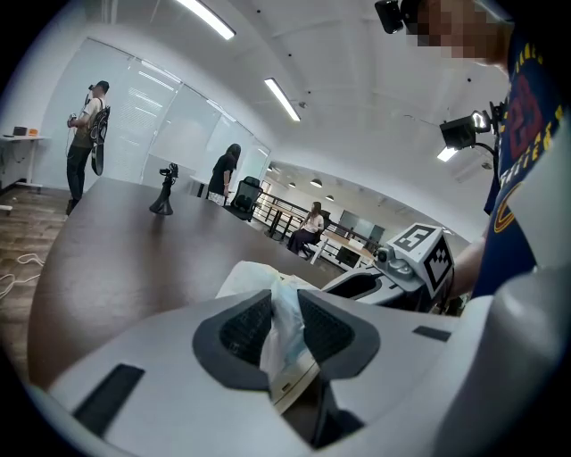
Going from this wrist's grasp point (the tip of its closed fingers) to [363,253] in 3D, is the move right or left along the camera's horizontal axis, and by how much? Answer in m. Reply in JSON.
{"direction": "right", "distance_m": 1.327}

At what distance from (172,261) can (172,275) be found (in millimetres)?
50

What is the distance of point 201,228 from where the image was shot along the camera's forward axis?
1.549 feet

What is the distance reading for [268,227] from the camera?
4114 mm

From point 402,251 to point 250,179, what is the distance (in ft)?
8.561

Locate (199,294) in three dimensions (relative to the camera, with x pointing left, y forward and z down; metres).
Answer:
(0.161, 0.211, 0.132)

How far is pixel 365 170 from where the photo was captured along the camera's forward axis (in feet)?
9.404

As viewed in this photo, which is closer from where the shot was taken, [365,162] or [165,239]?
[165,239]

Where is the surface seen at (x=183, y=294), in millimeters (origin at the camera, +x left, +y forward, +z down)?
(182, 191, 126)

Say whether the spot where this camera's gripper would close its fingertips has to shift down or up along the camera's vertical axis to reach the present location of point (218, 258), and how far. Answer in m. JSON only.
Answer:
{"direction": "down", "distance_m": 0.041}

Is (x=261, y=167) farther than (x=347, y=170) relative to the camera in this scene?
Yes

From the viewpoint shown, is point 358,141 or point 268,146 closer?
point 358,141

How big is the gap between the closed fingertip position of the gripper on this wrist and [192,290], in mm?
222

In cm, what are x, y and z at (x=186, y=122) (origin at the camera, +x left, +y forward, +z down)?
(33.8, 33.0, -35.0)

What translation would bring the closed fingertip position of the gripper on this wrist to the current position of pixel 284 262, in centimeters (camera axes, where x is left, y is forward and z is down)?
(1.1, 41.6, 9.8)

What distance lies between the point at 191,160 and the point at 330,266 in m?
3.270

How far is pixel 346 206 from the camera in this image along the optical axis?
15.609ft

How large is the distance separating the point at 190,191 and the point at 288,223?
8.011 ft

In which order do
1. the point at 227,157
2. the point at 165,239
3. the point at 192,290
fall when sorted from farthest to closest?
the point at 227,157, the point at 165,239, the point at 192,290

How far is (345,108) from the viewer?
7.839 feet

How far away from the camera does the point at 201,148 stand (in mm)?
425

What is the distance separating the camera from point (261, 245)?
59.1 centimetres

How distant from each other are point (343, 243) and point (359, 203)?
3.143 meters

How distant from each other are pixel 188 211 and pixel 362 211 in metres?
5.169

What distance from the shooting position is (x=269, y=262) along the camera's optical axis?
1.552 feet

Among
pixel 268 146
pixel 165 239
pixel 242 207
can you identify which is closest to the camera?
pixel 165 239

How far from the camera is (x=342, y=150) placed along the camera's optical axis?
3.113 meters
